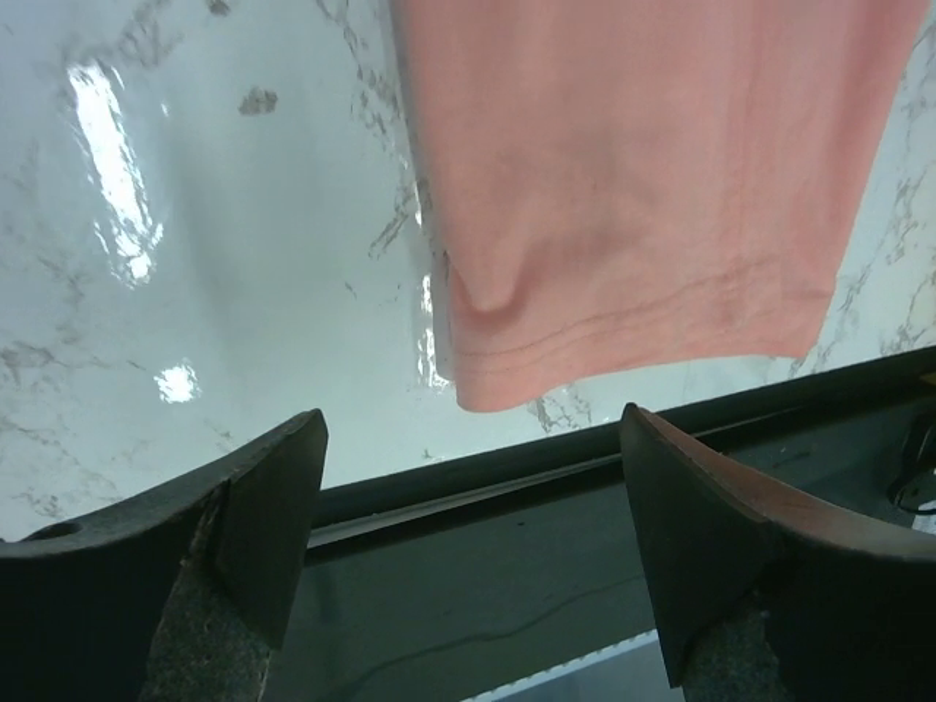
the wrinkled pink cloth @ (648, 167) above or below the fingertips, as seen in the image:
Above
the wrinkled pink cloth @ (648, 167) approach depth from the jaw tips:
10.6 centimeters
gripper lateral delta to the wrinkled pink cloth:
Right: 6.5 centimeters
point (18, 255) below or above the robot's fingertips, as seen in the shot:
Above
